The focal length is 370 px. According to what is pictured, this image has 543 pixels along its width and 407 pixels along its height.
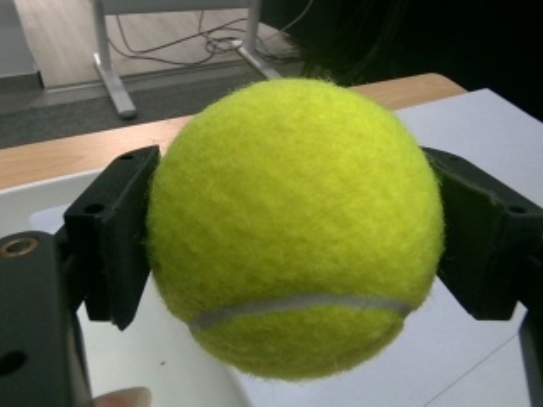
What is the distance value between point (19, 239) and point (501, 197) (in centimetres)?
9.8

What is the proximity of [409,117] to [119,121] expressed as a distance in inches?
52.14

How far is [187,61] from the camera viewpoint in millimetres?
2007

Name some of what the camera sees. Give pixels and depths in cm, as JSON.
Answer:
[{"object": "white tray", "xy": [4, 207], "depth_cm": 21.1}, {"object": "yellow tennis ball", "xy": [292, 224], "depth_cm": 5.2}]

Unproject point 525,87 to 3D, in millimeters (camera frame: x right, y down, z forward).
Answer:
(815, -374, 1198)

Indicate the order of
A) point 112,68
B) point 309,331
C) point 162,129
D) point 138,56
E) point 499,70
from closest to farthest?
1. point 309,331
2. point 162,129
3. point 499,70
4. point 112,68
5. point 138,56

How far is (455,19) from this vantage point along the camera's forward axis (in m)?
1.385

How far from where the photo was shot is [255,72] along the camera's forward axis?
81.16 inches

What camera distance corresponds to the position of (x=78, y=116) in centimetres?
150.6

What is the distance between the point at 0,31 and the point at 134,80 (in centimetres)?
54.5

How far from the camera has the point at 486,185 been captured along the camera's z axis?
82 mm

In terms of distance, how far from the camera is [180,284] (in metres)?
0.061

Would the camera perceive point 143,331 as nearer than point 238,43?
Yes

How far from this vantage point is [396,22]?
1537mm

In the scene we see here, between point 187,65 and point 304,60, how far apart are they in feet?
2.315

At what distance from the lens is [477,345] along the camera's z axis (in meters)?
0.299

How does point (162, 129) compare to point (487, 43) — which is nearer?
point (162, 129)

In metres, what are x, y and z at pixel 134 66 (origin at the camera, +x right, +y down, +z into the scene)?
(-0.702, -0.702, 1.865)
